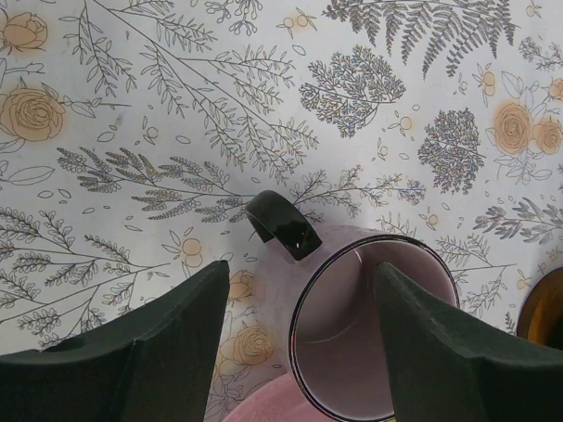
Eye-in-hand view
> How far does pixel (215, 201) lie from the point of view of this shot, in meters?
Looks like 0.237 m.
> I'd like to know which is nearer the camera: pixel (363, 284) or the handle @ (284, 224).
The handle @ (284, 224) is in front.
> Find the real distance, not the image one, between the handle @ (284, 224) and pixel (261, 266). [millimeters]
It's about 80 mm.
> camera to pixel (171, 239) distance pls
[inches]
Pixel (171, 239) sits about 9.1 in away.
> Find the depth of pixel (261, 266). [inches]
It's roughly 9.6 in from the lens.
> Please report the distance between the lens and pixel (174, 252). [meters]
Depth: 0.233 m.
